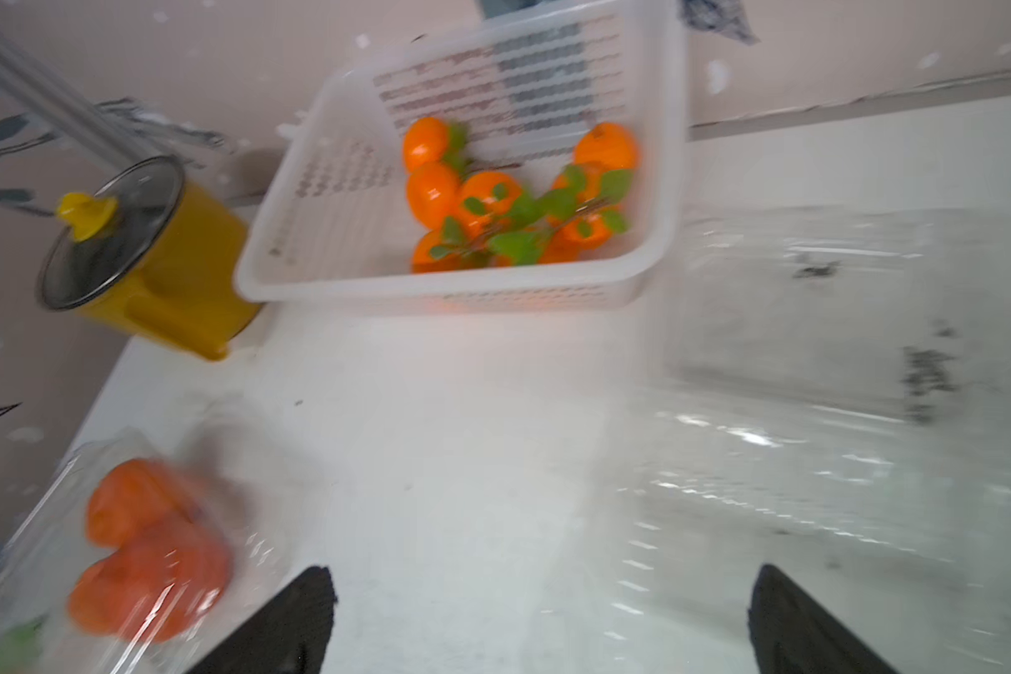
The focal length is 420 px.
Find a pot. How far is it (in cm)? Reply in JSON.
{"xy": [172, 283], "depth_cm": 39.5}
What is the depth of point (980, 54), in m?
0.339
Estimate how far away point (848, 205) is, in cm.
32.3
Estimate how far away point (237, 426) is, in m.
0.422
